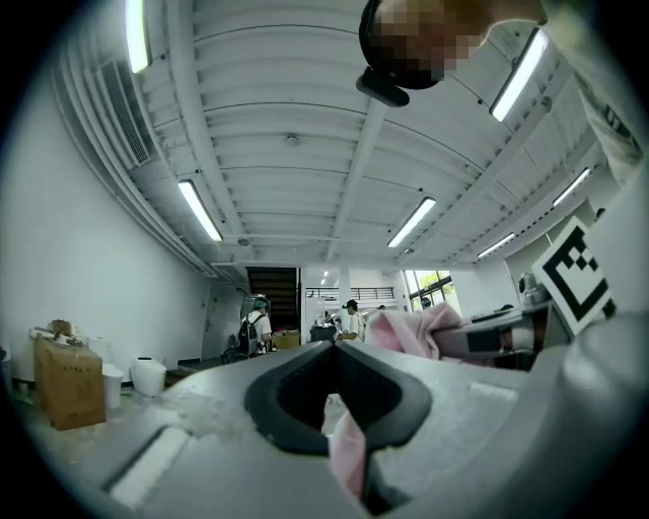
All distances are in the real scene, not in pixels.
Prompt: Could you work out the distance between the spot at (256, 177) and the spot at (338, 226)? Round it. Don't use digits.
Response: one hundred thirty-four centimetres

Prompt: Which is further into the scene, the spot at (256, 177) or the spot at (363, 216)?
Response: the spot at (363, 216)

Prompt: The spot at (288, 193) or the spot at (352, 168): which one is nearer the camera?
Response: the spot at (352, 168)

